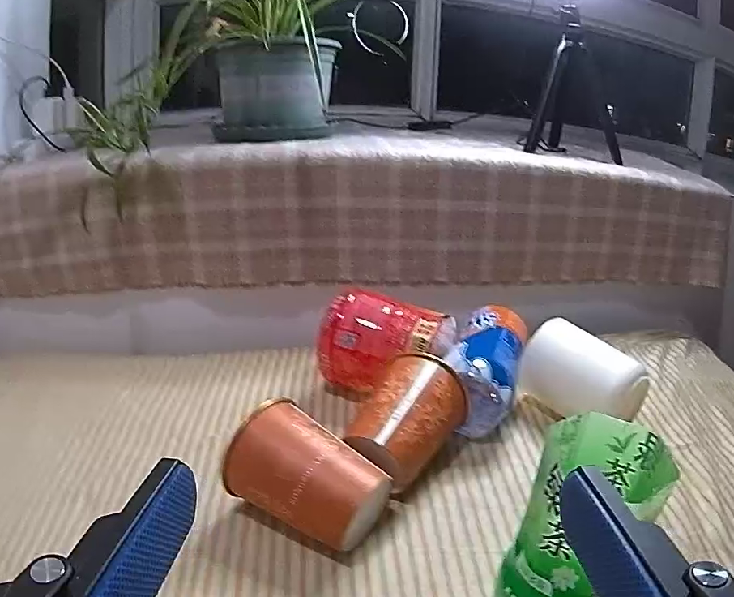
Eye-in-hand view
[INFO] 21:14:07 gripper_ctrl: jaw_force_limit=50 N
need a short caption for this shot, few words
Gripper facing cups and containers on striped fabric

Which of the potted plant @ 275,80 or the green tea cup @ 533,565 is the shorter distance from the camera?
the green tea cup

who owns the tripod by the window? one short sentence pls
I can't tell who owns it from a photo.

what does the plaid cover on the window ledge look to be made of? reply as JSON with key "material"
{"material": "fabric"}

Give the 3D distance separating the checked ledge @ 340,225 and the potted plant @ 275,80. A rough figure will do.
18 centimeters

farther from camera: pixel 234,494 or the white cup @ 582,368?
the white cup @ 582,368

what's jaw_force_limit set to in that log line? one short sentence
The jaw force limit is set to 50 N.

